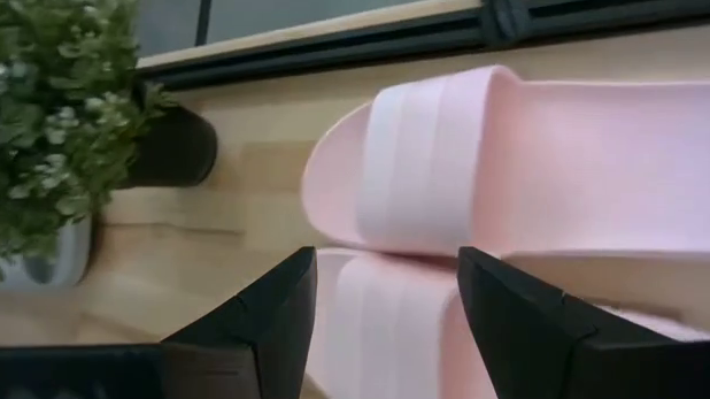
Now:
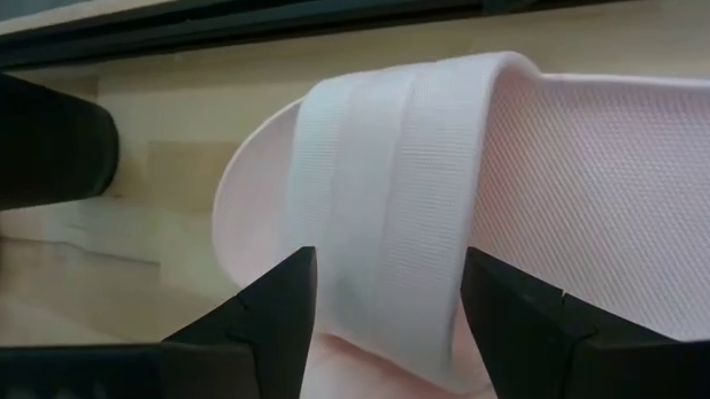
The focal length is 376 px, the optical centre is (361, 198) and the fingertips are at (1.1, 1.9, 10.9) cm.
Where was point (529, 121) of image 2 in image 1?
[515, 110]
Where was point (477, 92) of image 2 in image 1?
[481, 91]
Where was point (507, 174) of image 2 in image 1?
[503, 148]
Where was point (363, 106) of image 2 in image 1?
[412, 102]
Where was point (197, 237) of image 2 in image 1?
[279, 210]
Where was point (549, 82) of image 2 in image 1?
[527, 86]
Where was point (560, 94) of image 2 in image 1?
[533, 93]
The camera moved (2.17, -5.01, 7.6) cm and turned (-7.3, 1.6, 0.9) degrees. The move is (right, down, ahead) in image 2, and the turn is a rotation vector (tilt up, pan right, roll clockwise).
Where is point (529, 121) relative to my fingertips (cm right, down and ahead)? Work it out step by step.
Match in image 1: (515, 110)
Lens distortion: small
With the camera's turn undone = (515, 110) rotated by (7.3, -1.6, -0.9) degrees = (507, 56)
Disparity in y = 56 - 121 = -65 px
Pixels from centre = 56 - 198 = -142 px
Depth = (focal length · move down - pixels from centre · move ahead) / disparity = (376 · (-5.01) - (-142) · 7.6) / (-65) = (-1883.76 - (-1079.2)) / (-65) = -804.56 / (-65) = 12.4 cm
Right of the camera = (x - centre x) · depth / focal length = (529 - 361) · 12.4 / 376 = 5.5 cm
Down from the camera = (y - centre y) · depth / focal length = (121 - 198) · 12.4 / 376 = -2.5 cm
Offset = (right, down, depth) - fingertips = (5.5, -2.5, 12.4) - (1.1, 1.9, 10.9) = (4.4, -4.4, 1.5) cm
Is that point where the fingertips would close? no
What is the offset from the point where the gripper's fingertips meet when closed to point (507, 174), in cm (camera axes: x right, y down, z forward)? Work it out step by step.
Match in image 1: (503, 148)
Lens distortion: small
With the camera's turn undone = (503, 148) rotated by (7.3, -1.6, -0.9) degrees = (493, 97)
Disparity in y = 97 - 174 = -77 px
Pixels from centre = 97 - 198 = -101 px
Depth = (focal length · move down - pixels from centre · move ahead) / disparity = (376 · (-5.01) - (-101) · 7.6) / (-77) = (-1883.76 - (-767.6)) / (-77) = -1116.16 / (-77) = 14.5 cm
Right of the camera = (x - centre x) · depth / focal length = (507 - 361) · 14.5 / 376 = 5.6 cm
Down from the camera = (y - centre y) · depth / focal length = (174 - 198) · 14.5 / 376 = -0.9 cm
Offset = (right, down, depth) - fingertips = (5.6, -0.9, 14.5) - (1.1, 1.9, 10.9) = (4.5, -2.8, 3.6) cm
Is that point where the fingertips would close? no
